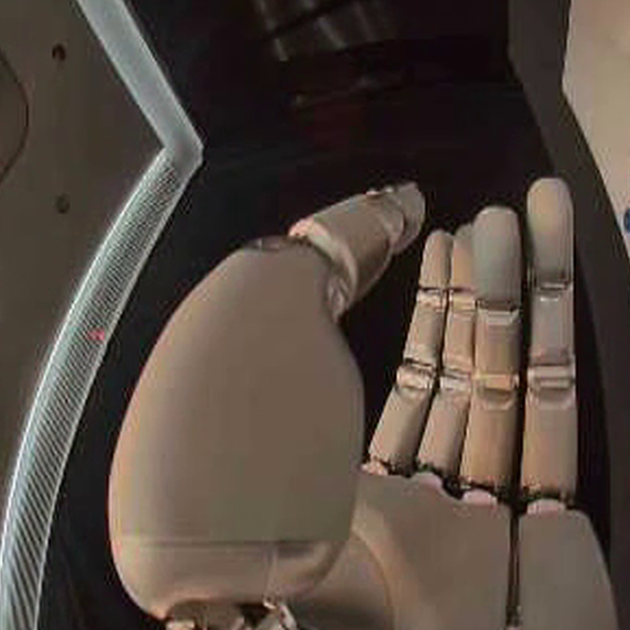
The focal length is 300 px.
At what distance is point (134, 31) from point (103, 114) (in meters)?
0.477

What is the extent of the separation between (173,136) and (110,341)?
945mm

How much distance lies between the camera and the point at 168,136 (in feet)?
4.774

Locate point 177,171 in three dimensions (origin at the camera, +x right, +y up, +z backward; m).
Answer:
(-0.772, 0.622, -1.472)

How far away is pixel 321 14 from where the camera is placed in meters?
0.968

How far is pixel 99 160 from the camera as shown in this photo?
1229 millimetres

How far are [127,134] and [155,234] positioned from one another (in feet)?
1.624

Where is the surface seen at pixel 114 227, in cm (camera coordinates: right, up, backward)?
(-101.1, 33.3, -127.7)

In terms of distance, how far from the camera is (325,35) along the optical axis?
103.1 centimetres

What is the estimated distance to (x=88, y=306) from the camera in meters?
1.176

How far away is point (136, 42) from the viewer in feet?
4.188

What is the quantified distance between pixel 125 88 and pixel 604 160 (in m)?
1.954

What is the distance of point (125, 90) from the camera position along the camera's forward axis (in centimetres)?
128.6

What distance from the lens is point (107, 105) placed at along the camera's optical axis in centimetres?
123.0

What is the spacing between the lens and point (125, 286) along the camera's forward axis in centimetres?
128.7

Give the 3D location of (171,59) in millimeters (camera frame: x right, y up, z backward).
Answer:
(-872, 1158, -1366)
